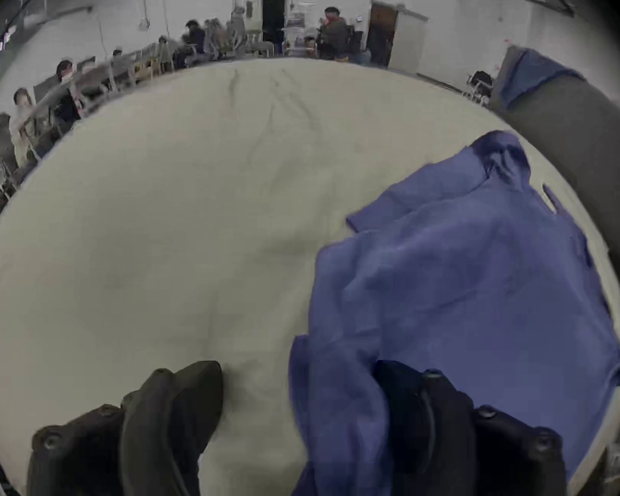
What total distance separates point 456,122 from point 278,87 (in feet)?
1.27

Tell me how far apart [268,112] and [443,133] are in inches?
11.18

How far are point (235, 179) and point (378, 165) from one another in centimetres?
13.6

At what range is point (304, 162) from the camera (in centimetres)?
19.5

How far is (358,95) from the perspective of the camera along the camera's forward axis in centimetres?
35.9

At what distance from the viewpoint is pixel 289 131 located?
23.2 centimetres

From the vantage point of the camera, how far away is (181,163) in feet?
0.62

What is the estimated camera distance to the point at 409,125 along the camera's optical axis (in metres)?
0.29

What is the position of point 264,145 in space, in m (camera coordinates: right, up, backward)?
(-0.046, 0.107, -0.210)

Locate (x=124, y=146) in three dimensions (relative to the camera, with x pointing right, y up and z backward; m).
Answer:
(-0.273, 0.160, -0.227)

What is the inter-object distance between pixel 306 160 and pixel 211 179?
88 mm

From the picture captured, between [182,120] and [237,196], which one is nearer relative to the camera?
[237,196]

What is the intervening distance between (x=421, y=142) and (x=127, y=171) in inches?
14.61

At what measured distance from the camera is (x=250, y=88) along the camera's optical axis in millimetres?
354

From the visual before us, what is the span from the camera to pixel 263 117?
0.26m

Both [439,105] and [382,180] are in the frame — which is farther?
[439,105]

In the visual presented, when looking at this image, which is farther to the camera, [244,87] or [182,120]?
[244,87]

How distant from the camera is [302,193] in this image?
0.17 m

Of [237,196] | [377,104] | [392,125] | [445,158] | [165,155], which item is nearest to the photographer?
[237,196]

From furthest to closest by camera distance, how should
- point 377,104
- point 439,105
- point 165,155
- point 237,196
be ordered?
1. point 439,105
2. point 377,104
3. point 165,155
4. point 237,196

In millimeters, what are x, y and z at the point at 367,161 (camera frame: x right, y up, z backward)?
(58, 87, -205)

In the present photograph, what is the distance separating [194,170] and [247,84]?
345 mm

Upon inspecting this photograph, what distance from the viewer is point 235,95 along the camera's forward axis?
324mm
